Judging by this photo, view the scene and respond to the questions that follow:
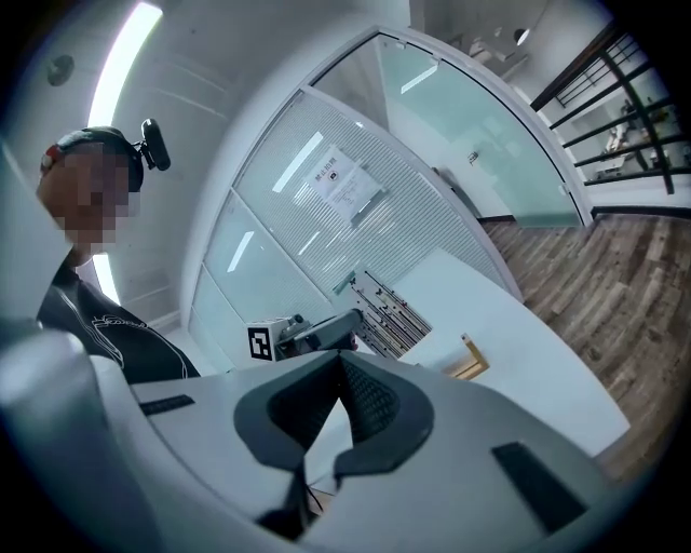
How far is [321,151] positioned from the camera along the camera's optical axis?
39.79 inches

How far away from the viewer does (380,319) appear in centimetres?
21.9

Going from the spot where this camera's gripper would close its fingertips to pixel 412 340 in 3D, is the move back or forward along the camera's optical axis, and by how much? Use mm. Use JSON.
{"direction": "forward", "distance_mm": 97}

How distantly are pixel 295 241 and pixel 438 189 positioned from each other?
106.6 cm

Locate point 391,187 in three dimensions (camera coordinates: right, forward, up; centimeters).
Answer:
(29.7, 95.0, 54.4)

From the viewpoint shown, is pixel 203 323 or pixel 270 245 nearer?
pixel 270 245

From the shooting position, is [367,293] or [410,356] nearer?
[367,293]

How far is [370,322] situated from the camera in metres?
0.224

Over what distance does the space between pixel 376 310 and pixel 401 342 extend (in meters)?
0.057

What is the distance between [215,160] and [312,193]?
56.25 inches

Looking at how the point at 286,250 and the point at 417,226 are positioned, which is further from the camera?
the point at 286,250

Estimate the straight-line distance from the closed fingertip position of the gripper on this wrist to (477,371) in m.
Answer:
0.243

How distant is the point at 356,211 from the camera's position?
1.044m

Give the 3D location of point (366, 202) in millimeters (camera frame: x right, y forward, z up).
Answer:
(142, 1011, 458)

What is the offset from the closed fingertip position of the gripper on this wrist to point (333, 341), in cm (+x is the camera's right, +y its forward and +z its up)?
(-0.9, 11.0, -4.3)

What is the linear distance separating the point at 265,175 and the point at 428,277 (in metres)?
1.438

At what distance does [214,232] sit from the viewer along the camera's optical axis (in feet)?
5.084

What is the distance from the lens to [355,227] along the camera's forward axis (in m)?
1.081

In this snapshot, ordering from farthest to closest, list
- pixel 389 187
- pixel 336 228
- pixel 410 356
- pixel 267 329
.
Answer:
pixel 336 228 → pixel 389 187 → pixel 410 356 → pixel 267 329

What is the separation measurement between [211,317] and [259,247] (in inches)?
64.70

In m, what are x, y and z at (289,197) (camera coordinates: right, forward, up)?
(-0.425, 1.166, 0.587)

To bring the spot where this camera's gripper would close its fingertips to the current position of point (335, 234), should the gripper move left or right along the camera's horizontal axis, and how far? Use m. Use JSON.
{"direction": "left", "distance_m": 0.060}

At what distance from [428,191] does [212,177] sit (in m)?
2.169

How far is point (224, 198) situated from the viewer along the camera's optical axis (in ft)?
4.436

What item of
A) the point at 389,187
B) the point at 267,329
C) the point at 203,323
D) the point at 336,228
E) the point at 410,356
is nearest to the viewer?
the point at 267,329

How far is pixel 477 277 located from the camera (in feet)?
1.251

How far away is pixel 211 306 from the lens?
1919mm
